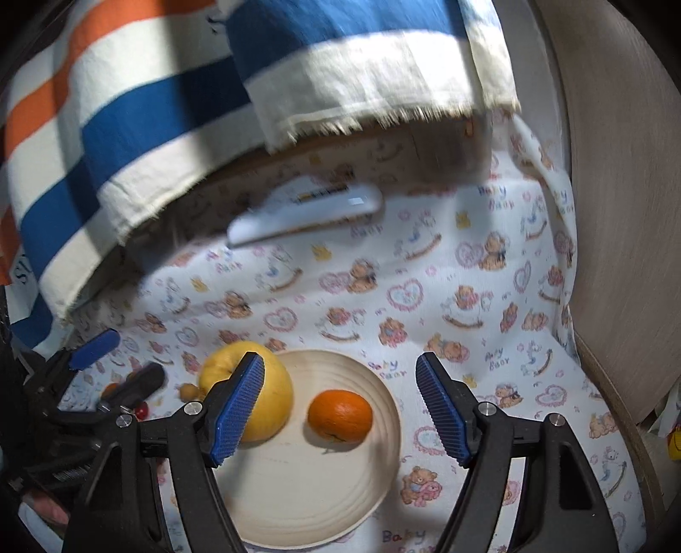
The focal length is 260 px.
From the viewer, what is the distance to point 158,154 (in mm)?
150

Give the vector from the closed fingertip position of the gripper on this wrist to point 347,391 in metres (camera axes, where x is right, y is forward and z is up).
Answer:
(0.004, 0.054, -0.042)

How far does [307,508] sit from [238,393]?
14.3 cm

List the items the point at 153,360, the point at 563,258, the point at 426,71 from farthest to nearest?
the point at 153,360 > the point at 563,258 > the point at 426,71

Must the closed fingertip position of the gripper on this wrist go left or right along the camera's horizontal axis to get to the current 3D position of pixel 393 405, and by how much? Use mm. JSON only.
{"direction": "right", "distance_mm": 40}

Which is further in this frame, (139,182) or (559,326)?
(559,326)

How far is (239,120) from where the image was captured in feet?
0.664

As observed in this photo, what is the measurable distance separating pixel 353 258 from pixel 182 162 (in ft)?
0.577

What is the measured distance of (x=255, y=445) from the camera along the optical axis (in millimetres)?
198

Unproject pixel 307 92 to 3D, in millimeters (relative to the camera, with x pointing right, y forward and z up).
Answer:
(-18, 114, 107)

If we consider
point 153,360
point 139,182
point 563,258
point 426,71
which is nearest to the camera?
point 426,71

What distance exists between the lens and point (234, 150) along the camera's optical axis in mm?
215

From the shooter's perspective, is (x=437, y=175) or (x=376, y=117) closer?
(x=376, y=117)

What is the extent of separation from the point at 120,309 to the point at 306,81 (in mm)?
347

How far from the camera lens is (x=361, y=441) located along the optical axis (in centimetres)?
18.5

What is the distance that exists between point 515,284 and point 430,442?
17.0 centimetres

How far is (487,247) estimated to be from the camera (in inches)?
8.51

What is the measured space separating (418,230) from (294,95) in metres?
0.150

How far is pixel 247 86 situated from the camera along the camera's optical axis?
0.129m

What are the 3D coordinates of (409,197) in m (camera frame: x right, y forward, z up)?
(0.060, 0.213, 0.078)

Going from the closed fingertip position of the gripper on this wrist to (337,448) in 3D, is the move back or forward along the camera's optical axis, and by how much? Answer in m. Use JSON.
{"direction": "forward", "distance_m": 0.055}

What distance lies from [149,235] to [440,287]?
32.1cm

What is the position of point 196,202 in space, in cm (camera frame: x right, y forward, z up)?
(-20.5, 31.9, 12.1)

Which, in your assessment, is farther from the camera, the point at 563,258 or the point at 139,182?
the point at 563,258

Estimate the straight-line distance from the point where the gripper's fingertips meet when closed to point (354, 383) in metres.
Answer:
0.112

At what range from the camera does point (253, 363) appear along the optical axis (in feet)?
0.342

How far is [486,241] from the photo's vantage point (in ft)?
0.705
